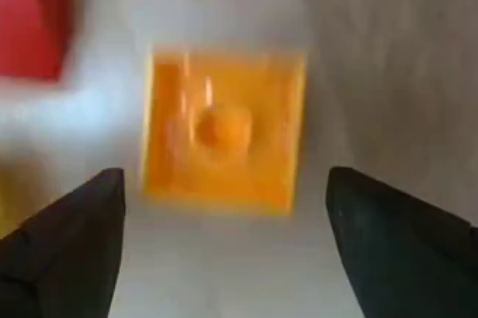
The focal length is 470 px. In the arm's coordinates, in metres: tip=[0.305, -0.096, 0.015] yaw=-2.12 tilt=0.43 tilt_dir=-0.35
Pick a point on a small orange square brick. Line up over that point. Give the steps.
Small orange square brick: at (220, 127)
Spot straight below the gripper: (225, 191)
Error right in the image ≈ -0.001 m
Error up in the image ≈ 0.015 m
Image right, in the arm's axes = (cos(yaw), sin(yaw)) = (cos(-2.12), sin(-2.12)) = (-0.522, -0.853)
Image up, in the arm's axes = (-sin(yaw), cos(yaw)) = (0.853, -0.522)
Move = error right × image right + error up × image up = -0.001 × (-0.522, -0.853) + 0.015 × (0.853, -0.522) = (0.013, -0.007) m
Target = tip + move = (0.305, -0.096) + (0.013, -0.007) = (0.318, -0.103) m
Distance to move = √(0.013² + (-0.007)²) = 0.015 m
Lined up before the move (within 0.02 m)? 0.015 < 0.02, so yes
